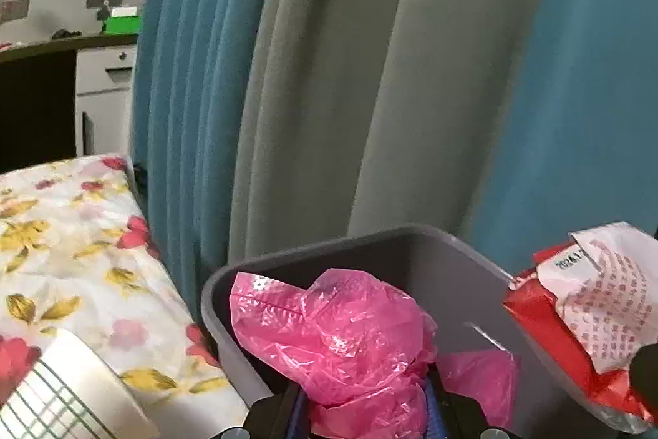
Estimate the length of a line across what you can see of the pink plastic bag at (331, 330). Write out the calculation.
Physical span ≈ 4.8 cm
Edges: (316, 433), (341, 269)
Span in pixels = √((341 − 316)² + (433 − 269)²) = 166 px
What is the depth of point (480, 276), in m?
0.316
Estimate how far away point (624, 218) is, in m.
0.226
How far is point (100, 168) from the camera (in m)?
0.375
